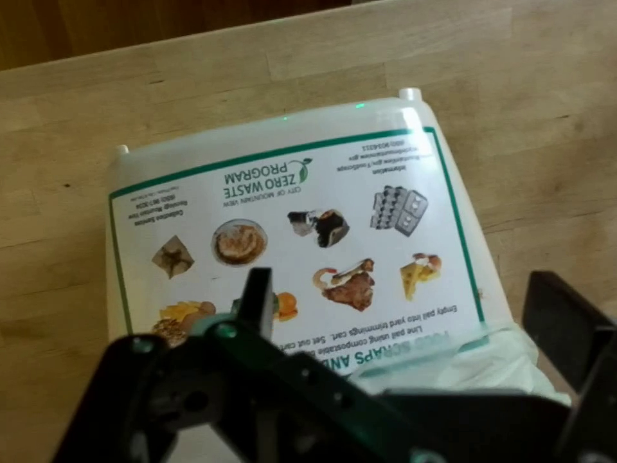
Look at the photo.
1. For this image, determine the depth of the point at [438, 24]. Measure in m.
0.372 m.
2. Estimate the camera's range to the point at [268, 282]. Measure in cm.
14.5 cm.
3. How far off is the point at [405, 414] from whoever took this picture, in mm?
88 mm.
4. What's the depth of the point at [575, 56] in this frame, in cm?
38.4 cm.
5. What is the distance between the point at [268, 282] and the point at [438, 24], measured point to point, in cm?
31.1 cm.
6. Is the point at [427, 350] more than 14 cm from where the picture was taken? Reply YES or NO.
YES.
